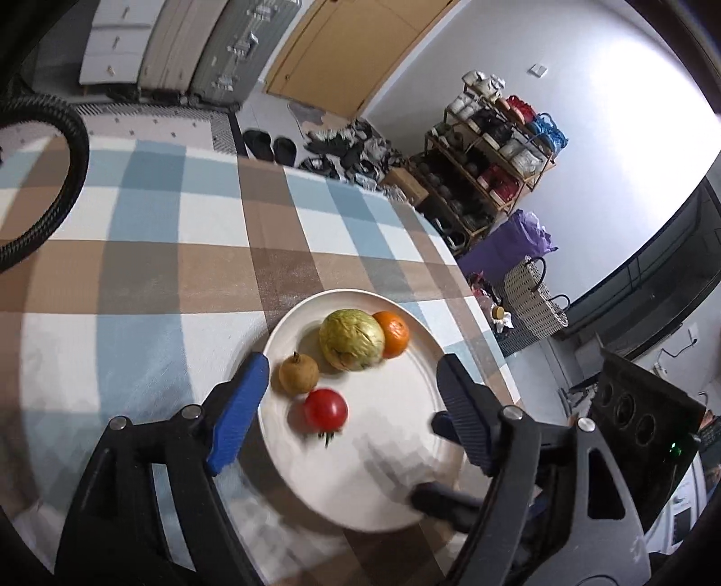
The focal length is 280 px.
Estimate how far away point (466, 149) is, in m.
1.623
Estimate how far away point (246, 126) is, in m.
1.374
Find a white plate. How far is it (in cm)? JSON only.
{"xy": [356, 483], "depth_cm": 17.9}
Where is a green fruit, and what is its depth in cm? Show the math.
Location: (351, 338)
Opposite edges: (319, 340), (384, 340)
Size in the image = 384 - 319 = 65 px
Real size ~ 5.1 cm
Depth = focal length * real size / size in the image = 280 * 5.1 / 65 = 22.0 cm
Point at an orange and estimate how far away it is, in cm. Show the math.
Location: (396, 332)
Opposite edges: (388, 311), (399, 355)
Size in the image = sqrt((399 - 388)**2 + (355 - 311)**2) = 45 px
Real size ~ 4.2 cm
Depth = focal length * real size / size in the image = 280 * 4.2 / 45 = 26.1 cm
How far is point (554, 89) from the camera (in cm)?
126.1
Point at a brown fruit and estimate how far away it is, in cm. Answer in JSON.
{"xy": [298, 375], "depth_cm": 18.3}
